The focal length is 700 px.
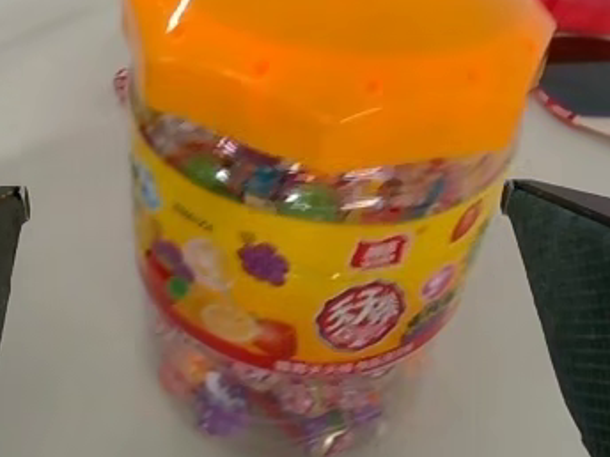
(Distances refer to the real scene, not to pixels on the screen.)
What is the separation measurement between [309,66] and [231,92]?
23mm

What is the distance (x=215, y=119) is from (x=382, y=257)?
68 millimetres

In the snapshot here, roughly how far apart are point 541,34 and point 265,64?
0.09 metres

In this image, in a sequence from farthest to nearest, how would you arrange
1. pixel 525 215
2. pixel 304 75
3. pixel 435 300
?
pixel 435 300, pixel 304 75, pixel 525 215

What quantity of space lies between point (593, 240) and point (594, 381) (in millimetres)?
16

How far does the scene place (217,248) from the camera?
0.23 m

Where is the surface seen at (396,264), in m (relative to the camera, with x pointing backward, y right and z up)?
(-0.226, 0.028, -0.011)

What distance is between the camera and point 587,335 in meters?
0.09

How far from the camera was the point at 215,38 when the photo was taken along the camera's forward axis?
0.19 m

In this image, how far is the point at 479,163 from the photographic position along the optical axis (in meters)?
0.21

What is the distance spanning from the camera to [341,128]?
0.610 feet

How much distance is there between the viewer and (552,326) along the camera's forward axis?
95mm

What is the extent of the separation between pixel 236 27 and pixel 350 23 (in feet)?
0.10

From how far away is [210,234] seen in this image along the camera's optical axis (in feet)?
0.74

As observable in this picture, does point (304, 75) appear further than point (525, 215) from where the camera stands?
Yes

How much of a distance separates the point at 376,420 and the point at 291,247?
11.7cm

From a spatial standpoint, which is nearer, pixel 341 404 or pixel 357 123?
pixel 357 123

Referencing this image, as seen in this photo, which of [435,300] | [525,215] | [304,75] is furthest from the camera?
[435,300]

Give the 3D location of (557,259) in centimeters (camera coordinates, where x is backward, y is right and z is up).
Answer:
(-9.3, 3.2, -0.4)

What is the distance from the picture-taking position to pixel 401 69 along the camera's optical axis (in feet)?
0.61

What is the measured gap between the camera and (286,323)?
23.9 cm

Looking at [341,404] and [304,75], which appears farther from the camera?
[341,404]

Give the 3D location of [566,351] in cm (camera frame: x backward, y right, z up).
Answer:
(-9.1, 3.2, -1.5)
